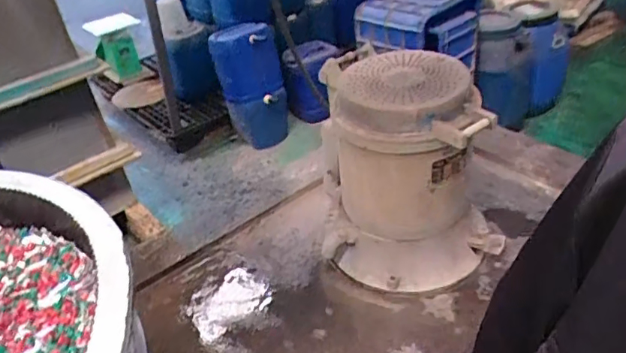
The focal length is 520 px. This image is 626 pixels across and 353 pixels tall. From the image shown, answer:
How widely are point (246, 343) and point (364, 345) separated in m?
0.377

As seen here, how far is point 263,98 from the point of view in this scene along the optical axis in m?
2.598

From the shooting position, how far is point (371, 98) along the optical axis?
5.217 feet

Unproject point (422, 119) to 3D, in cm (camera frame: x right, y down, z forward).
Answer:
(32.8, -17.3, 156.5)

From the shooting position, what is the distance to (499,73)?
2.661 metres

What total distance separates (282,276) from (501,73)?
158.7 cm

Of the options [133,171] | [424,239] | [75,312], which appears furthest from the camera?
[133,171]

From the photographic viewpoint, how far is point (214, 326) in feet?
5.774

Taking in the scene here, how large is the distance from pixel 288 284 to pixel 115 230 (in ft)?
3.554

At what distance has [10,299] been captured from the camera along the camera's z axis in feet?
2.996

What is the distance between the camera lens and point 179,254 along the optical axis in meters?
1.998

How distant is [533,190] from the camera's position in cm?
219.4

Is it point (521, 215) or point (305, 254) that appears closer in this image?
point (305, 254)

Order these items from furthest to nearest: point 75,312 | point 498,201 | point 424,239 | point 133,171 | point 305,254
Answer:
point 133,171
point 498,201
point 305,254
point 424,239
point 75,312

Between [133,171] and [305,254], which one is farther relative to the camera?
[133,171]

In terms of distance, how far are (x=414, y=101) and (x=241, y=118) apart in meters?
1.404

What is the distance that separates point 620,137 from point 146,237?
2.067 meters

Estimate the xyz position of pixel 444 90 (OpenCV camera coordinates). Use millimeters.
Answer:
(426, -278, 1683)

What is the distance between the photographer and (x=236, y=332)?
5.663ft

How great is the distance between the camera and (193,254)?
202.2cm

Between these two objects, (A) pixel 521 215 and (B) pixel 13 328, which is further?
(A) pixel 521 215

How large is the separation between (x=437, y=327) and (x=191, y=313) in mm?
840

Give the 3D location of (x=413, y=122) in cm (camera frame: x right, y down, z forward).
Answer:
(30.0, -16.2, 154.6)
